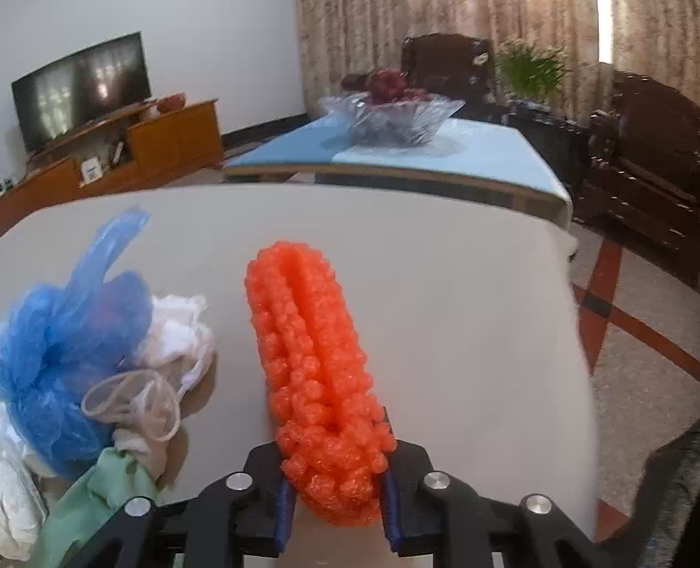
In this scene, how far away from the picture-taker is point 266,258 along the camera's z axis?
129mm

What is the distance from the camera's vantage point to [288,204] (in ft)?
1.213

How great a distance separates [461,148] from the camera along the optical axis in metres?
0.580

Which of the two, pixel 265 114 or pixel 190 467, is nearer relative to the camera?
pixel 190 467

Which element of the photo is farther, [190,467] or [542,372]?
[542,372]

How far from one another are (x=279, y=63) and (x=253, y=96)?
1.729 feet

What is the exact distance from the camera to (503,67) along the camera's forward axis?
1563mm

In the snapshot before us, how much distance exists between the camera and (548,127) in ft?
5.256

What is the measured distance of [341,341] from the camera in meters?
0.101

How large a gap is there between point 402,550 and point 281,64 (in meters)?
4.080

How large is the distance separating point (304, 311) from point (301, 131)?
78.3cm

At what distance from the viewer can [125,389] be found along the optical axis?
128 millimetres

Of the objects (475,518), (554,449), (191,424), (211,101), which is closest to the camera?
(475,518)

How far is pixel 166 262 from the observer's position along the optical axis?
29.1 centimetres

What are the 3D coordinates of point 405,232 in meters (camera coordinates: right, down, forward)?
(0.049, -0.047, 0.302)

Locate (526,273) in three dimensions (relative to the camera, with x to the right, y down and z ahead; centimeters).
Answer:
(14.1, -1.2, 24.8)

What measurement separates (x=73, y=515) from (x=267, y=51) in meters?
3.976

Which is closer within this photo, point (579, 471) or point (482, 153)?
point (579, 471)

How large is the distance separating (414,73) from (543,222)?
2.599m

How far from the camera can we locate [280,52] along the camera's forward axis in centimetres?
307.9

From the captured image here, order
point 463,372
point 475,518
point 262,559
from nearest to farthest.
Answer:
point 475,518 → point 262,559 → point 463,372

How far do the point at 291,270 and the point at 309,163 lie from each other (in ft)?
1.433

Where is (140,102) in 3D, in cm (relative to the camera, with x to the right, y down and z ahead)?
(-168.3, -158.5, 213.5)
